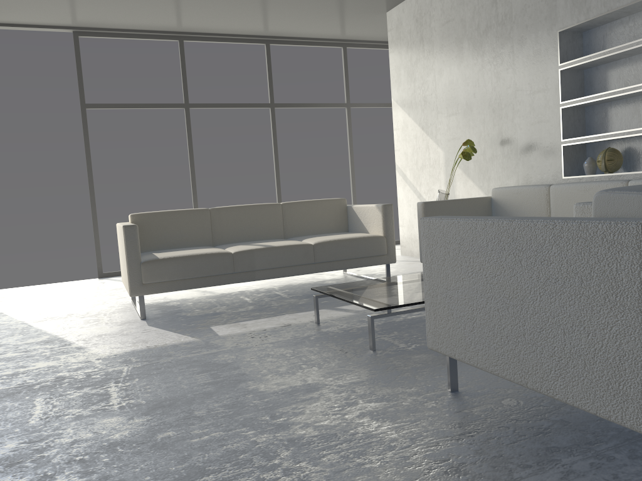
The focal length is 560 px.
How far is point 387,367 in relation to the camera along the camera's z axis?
7.14 feet

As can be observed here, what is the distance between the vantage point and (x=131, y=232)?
3376 mm

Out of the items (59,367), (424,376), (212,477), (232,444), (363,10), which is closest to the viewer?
(212,477)

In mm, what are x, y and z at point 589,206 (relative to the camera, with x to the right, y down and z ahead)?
(961, -120, 1988)

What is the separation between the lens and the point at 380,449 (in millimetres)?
1489

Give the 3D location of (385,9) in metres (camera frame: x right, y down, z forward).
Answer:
(0.64, -2.32, 5.56)

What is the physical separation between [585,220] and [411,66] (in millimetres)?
4456

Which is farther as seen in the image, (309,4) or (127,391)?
(309,4)

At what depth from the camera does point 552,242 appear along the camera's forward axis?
1300mm

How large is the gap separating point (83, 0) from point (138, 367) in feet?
12.3

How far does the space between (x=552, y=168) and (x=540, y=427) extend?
273 centimetres

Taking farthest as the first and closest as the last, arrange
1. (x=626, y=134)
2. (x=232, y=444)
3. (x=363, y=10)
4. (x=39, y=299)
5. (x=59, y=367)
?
1. (x=363, y=10)
2. (x=39, y=299)
3. (x=626, y=134)
4. (x=59, y=367)
5. (x=232, y=444)

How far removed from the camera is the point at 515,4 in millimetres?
4050

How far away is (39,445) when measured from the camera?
1669 mm

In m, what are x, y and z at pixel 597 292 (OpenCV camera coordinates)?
(0.60, 0.11, 1.20)

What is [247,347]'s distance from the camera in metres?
2.61

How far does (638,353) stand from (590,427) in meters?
0.51

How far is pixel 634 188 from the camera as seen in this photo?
1.23 meters

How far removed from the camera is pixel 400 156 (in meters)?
5.70

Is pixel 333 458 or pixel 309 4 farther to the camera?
pixel 309 4

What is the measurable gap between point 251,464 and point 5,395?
1.26 metres

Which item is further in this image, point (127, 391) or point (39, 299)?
point (39, 299)

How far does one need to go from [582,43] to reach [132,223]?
132 inches
